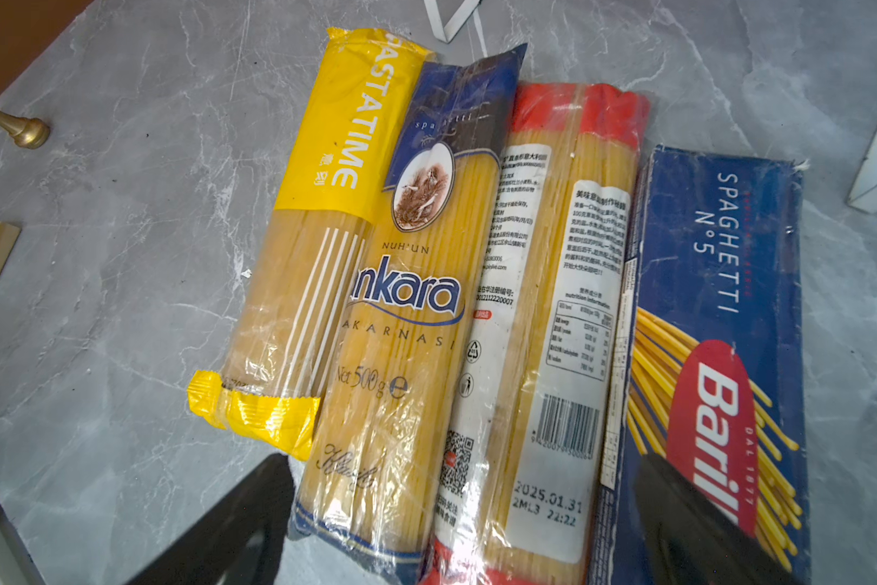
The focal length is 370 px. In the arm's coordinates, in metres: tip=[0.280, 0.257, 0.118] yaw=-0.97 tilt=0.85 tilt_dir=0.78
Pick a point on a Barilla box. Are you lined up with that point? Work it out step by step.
Barilla box: at (715, 287)
Going straight down, the gripper lands at: (496, 446)
Error right in the picture: about 0.099 m
Error up in the picture: about 0.061 m
Picture right, in the arm's axes = (cos(yaw), sin(yaw)) = (cos(-0.97), sin(-0.97)) = (0.565, -0.825)
Picture up, in the arm's axes = (-sin(yaw), cos(yaw)) = (0.825, 0.565)
Move = error right * picture right + error up * picture up = 0.099 * (0.565, -0.825) + 0.061 * (0.825, 0.565) = (0.106, -0.047) m
New position = tip + move = (0.280, 0.257) + (0.106, -0.047) = (0.386, 0.210) m
Distance to move = sqrt(0.106^2 + (-0.047)^2) = 0.116 m
Lined up (within 0.02 m)? 0.116 >= 0.02, so no
